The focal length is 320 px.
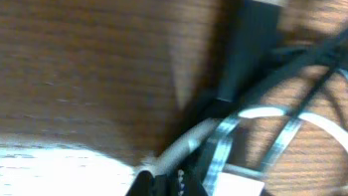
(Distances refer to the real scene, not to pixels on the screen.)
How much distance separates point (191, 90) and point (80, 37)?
1.44 inches

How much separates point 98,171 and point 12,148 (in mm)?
26

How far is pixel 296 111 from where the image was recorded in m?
0.12

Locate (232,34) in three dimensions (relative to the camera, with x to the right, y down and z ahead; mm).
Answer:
(17, -19, 93)

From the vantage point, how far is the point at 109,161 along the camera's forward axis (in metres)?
0.10

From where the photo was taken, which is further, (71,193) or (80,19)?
(71,193)

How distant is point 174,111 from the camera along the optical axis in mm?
100

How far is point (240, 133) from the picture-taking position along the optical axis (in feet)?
0.37

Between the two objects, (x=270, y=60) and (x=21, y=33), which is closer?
(x=21, y=33)

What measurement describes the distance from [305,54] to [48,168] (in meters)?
0.09

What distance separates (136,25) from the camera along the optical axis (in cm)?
8.4

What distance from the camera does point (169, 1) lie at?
0.08m

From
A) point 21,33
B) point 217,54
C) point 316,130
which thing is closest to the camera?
point 21,33

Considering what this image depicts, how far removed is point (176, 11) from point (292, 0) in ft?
0.12

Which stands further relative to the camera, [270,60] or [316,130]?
[316,130]

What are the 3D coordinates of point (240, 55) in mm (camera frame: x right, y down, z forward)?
(20, -13, 95)

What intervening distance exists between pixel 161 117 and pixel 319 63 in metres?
0.06

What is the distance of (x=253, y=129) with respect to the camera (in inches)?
4.52

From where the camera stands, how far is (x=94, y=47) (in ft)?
0.27

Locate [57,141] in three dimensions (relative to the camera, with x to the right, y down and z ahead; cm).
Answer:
(-3.3, 1.2, 9.1)

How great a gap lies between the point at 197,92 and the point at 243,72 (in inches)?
0.61

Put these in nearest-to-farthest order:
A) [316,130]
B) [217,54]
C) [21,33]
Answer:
[21,33]
[217,54]
[316,130]

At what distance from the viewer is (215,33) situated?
0.303 feet
